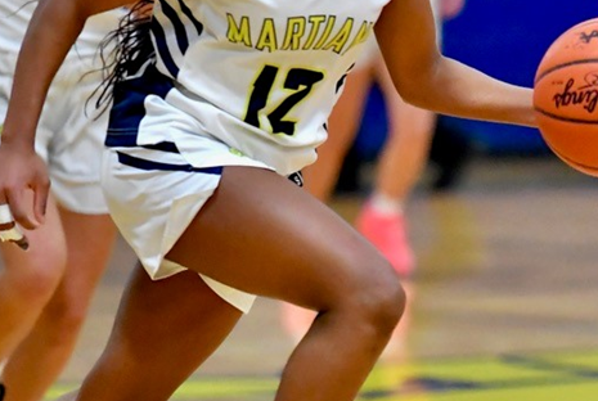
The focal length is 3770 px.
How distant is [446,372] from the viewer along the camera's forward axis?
1211 centimetres

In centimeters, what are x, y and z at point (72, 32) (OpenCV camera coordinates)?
(-40, -30, 665)

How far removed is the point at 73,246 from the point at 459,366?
356 cm

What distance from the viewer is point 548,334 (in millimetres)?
13440

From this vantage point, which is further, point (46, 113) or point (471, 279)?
point (471, 279)

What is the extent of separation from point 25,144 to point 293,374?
24.4 inches

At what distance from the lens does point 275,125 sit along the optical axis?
273 inches

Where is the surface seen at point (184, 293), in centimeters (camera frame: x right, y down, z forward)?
(-21, 17, 680)

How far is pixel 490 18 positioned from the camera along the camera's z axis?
2376 cm

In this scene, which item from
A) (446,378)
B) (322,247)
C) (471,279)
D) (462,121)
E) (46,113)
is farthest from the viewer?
(462,121)

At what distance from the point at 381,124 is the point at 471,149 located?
586 mm

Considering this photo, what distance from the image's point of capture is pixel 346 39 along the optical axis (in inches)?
272

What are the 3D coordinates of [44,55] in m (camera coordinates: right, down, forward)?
(-0.45, -0.25, 6.61)

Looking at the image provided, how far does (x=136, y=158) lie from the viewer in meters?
6.74

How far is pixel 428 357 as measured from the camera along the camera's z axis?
41.2ft

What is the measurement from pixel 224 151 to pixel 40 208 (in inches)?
15.6

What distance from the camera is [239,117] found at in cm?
686

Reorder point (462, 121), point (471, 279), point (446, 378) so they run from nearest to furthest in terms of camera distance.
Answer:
point (446, 378), point (471, 279), point (462, 121)

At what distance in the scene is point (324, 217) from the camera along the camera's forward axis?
6578mm

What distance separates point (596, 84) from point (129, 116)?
935mm

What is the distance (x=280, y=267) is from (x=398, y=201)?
970cm

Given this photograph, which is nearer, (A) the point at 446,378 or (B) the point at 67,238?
(B) the point at 67,238

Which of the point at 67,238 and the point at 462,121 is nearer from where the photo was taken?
the point at 67,238
